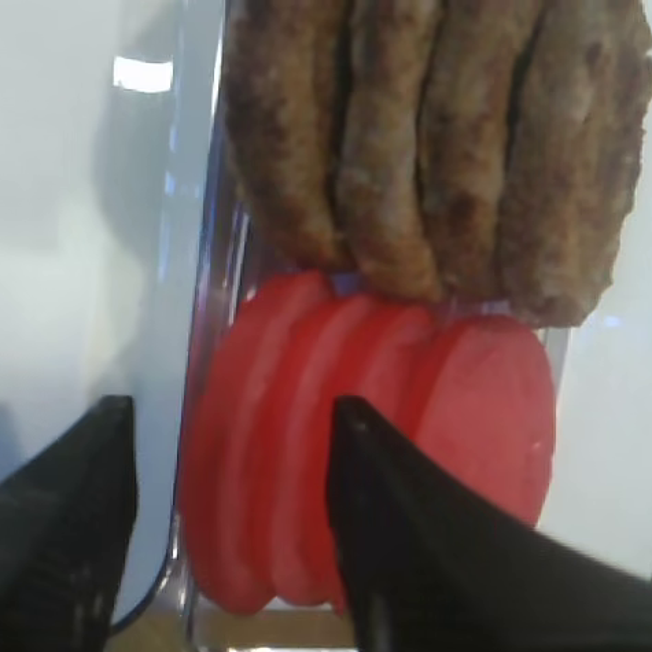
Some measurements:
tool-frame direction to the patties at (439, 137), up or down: up
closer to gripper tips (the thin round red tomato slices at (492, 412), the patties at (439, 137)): the patties
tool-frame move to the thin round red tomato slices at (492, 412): right: 0.073 m, then down: 0.029 m, then forward: 0.061 m
